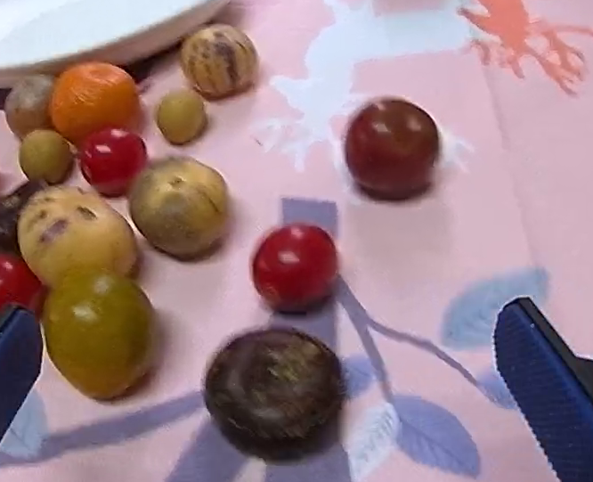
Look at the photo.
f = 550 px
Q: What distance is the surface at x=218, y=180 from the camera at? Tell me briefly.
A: The camera sees the surface at x=218, y=180 at a depth of 8.3 inches.
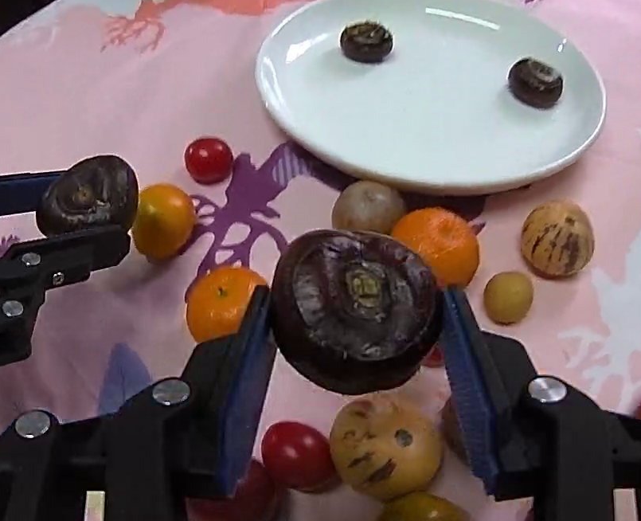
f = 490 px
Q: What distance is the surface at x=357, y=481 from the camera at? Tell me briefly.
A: The camera sees the surface at x=357, y=481 at a depth of 6.9 inches.
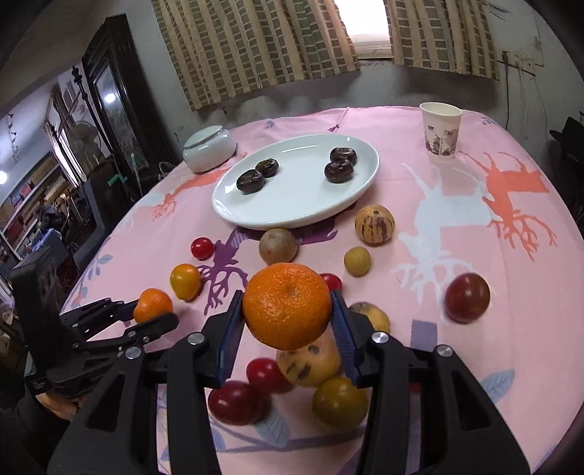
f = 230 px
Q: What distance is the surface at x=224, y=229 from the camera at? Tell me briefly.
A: The camera sees the surface at x=224, y=229 at a depth of 12.4 inches.
